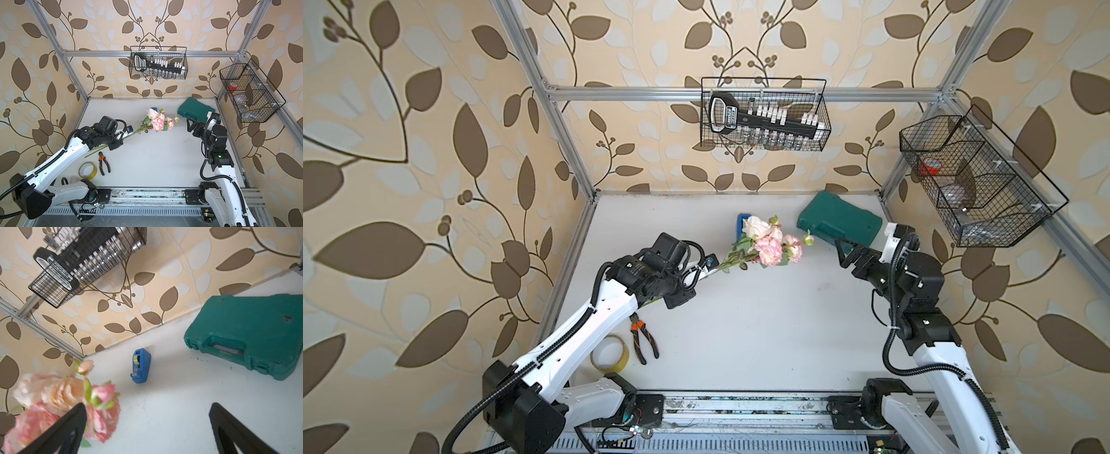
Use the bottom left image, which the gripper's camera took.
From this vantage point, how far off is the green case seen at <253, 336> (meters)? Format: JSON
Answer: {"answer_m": 0.294}
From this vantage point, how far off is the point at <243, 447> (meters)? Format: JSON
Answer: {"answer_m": 0.067}
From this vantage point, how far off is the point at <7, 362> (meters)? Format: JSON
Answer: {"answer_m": 0.641}
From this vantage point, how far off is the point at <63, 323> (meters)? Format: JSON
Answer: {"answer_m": 0.723}
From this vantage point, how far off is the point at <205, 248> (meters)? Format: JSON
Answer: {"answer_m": 0.410}
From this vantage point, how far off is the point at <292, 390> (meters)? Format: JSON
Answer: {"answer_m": 0.256}
